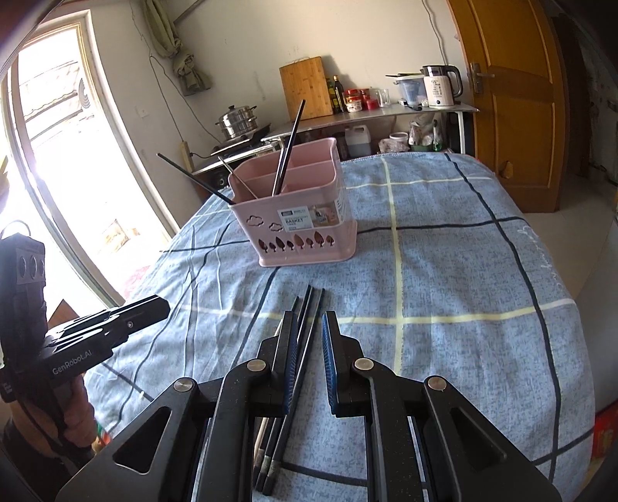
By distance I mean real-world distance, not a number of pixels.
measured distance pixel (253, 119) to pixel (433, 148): 1.19 m
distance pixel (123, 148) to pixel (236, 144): 0.76 m
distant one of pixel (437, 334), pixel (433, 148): pixel (433, 148)
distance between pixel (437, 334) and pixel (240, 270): 0.28 m
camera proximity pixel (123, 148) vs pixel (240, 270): pixel (240, 270)
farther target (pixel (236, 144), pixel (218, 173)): pixel (218, 173)
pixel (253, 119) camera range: 1.35 m
